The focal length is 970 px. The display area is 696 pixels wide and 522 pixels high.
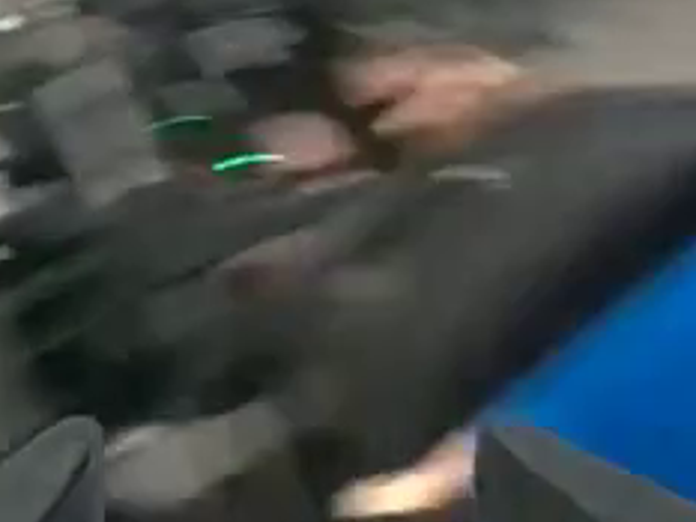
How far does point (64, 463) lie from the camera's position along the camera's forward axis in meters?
0.086

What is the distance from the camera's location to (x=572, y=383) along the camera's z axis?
0.457m

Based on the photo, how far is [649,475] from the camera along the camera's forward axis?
47.7 centimetres

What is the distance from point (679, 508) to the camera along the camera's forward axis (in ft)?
0.281

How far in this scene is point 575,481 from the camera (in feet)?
0.299

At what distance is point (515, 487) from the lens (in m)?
0.100

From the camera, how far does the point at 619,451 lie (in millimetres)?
471

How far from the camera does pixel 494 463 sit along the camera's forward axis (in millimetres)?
107
